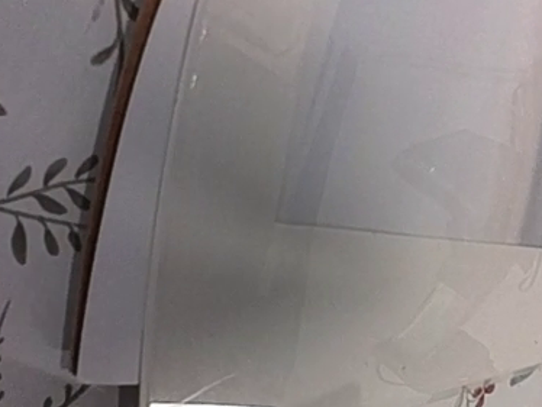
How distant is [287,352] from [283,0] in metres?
0.081

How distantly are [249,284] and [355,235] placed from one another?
30 millimetres

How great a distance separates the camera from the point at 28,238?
82 mm

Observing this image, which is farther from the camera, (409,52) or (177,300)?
(409,52)

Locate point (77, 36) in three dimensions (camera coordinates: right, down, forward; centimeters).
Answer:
(-3.5, -2.9, 8.0)

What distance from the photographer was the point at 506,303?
164mm

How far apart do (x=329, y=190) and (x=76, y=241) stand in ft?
0.188

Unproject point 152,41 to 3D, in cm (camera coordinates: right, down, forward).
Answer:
(-2.2, -3.0, 8.7)

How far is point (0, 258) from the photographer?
7.9cm

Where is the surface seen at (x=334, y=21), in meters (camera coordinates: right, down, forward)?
(0.014, -0.042, 0.107)

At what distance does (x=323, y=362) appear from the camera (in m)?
0.122

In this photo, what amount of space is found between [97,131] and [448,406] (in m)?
0.147

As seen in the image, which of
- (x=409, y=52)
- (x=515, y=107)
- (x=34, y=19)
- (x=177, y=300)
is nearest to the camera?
(x=34, y=19)

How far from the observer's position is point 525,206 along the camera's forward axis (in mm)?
160

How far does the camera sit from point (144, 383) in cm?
9.7

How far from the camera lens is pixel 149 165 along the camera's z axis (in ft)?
0.299

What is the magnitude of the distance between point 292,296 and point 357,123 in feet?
0.142

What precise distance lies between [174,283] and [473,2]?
0.114 m

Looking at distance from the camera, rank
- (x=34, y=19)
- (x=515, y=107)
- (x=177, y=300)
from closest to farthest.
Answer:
(x=34, y=19) < (x=177, y=300) < (x=515, y=107)

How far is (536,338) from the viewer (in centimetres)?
18.5

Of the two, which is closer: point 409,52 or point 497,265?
point 409,52

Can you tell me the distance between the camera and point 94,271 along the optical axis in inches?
3.39
